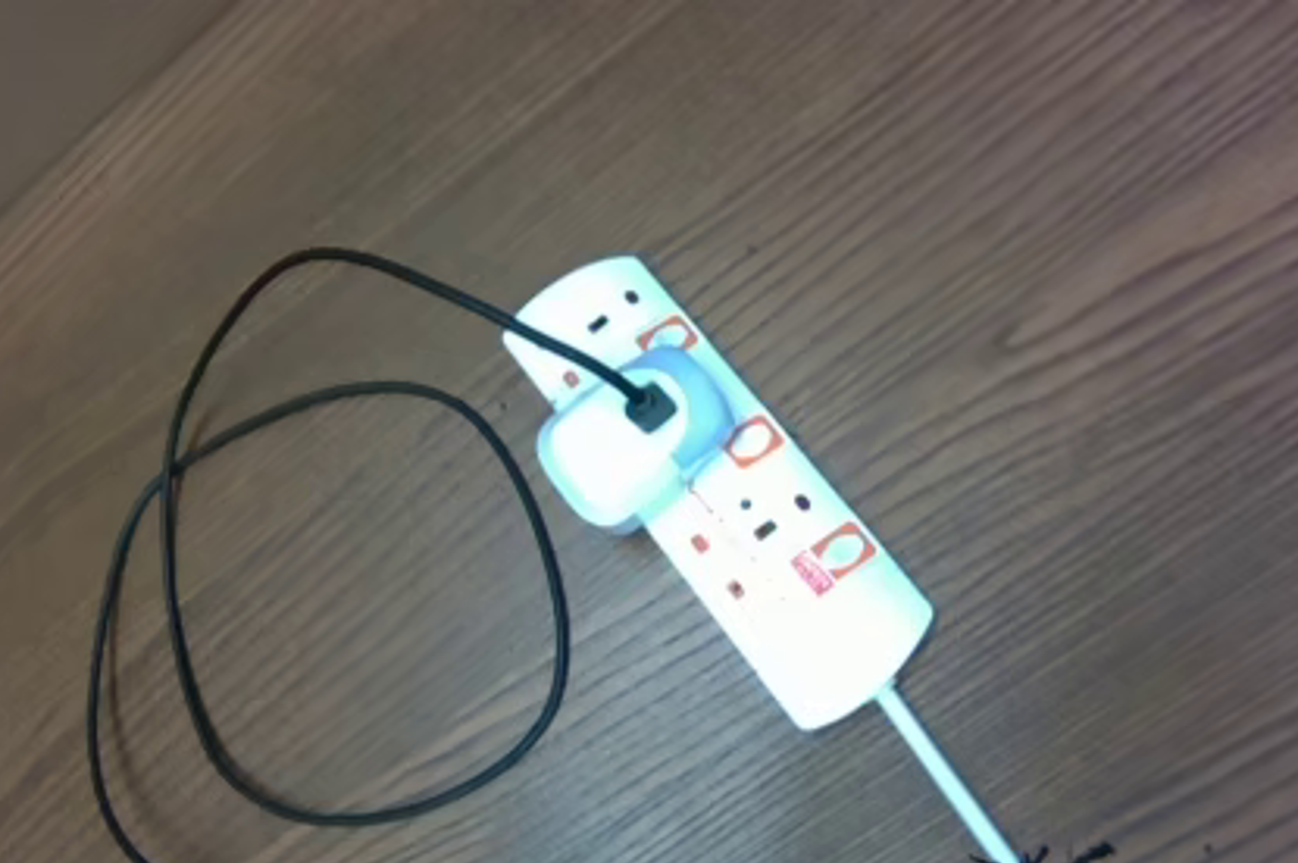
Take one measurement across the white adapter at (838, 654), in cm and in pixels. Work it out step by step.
Physical size: about 28.3 cm
Edges: (534, 297), (1015, 861)
Apparent size = sqrt((1015 - 534)^2 + (861 - 297)^2) = 741 px
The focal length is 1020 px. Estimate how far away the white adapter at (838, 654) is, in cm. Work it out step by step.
Distance from the camera = focal length * physical size / apparent size = 1020 * 28.3 / 741 = 39.0 cm
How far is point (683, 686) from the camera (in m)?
0.411
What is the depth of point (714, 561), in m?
0.388
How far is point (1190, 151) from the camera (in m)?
0.379
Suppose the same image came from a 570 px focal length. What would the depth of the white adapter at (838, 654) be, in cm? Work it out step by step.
Distance from the camera = focal length * physical size / apparent size = 570 * 28.3 / 741 = 21.8 cm
